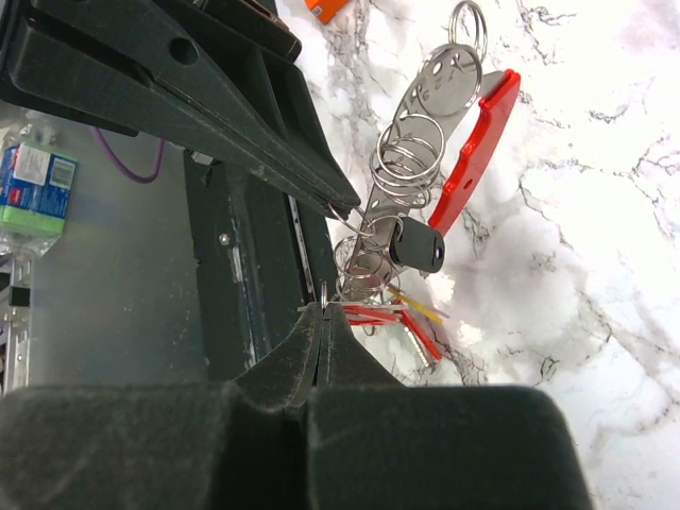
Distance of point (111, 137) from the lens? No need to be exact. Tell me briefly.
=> The z-distance from the camera to point (111, 137) is 23in.
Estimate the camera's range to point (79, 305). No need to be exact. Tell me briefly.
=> Point (79, 305) lies at roughly 22in from the camera.
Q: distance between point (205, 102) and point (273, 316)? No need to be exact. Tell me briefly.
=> The distance separating point (205, 102) and point (273, 316) is roughly 9in.
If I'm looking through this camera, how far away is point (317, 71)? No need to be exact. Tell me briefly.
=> The depth of point (317, 71) is 15in.
